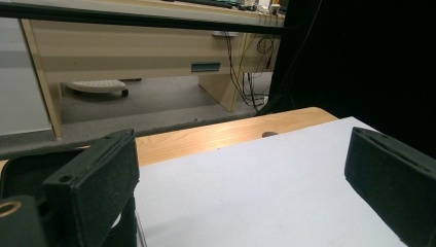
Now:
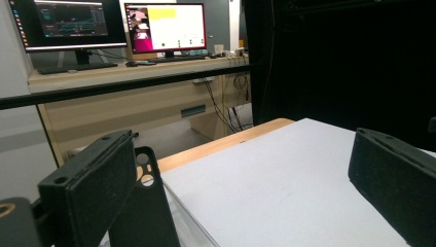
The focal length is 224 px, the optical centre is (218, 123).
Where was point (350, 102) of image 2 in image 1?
[389, 100]
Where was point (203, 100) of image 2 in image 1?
[219, 57]
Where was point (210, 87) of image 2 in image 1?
[230, 45]
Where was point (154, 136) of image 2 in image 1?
[158, 85]
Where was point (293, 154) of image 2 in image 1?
[340, 175]
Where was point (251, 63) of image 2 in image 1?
[285, 26]
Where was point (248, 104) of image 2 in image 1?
[267, 73]
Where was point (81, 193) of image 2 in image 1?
on the gripper
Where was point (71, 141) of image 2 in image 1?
[61, 73]
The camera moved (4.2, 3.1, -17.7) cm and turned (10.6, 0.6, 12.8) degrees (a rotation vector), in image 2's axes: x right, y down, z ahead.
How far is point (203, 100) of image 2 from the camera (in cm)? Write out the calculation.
Same point in image 1: (219, 57)
Lens distortion: small
Corrected for the turn = (219, 57) rotated by (-10.6, -0.6, -12.8) degrees = (207, 101)
Shift in x = 207 - 203 = 4 px, too small to triangulate
Depth by eye ≈ 174.4 cm
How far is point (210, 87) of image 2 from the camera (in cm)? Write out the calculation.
Same point in image 1: (230, 45)
Lens distortion: small
Corrected for the turn = (230, 45) rotated by (-10.6, -0.6, -12.8) degrees = (215, 88)
Shift in x = 215 - 210 = 5 px, too small to triangulate
Depth by eye ≈ 174.8 cm
